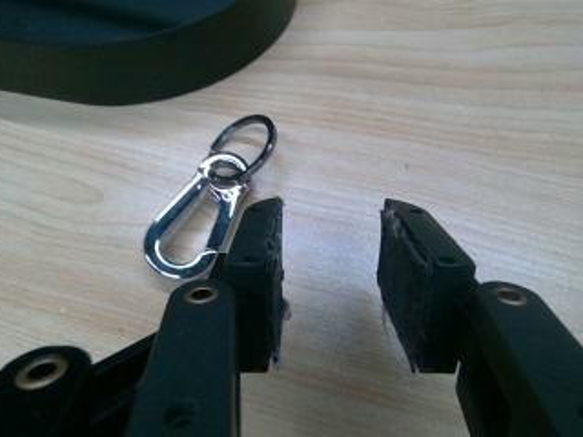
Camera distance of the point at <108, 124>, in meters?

It's roughly 0.161m from the lens.

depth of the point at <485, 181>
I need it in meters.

Roughly 0.139m from the viewpoint.

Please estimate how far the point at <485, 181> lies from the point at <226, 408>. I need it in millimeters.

That's roughly 125mm.

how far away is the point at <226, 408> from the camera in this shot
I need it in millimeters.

About 48mm.

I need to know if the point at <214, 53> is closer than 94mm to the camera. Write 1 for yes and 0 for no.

0

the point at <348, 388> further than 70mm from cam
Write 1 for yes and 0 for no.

1

